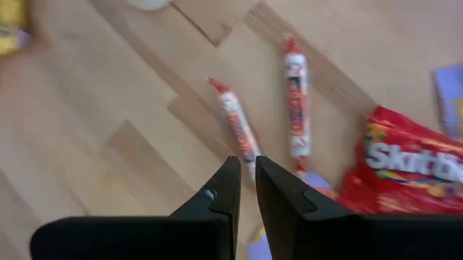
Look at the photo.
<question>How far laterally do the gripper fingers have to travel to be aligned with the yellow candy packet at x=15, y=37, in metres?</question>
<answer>0.19m to the left.</answer>
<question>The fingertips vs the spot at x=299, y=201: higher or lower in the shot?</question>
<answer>Higher.</answer>
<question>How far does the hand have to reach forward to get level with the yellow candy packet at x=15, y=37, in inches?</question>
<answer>Roughly 4in.</answer>
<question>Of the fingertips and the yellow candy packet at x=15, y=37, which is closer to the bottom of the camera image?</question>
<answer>The fingertips.</answer>
